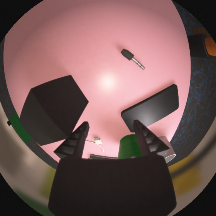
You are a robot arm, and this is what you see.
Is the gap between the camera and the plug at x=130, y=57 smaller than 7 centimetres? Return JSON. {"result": false}
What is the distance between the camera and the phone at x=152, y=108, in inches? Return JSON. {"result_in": 6.0}
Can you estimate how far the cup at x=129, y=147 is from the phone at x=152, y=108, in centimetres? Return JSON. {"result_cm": 10.4}
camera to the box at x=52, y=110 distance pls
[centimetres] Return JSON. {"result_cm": 6.9}
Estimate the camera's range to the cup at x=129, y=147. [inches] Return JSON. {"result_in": 6.4}
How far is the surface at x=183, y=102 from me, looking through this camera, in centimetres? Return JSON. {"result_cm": 15.0}
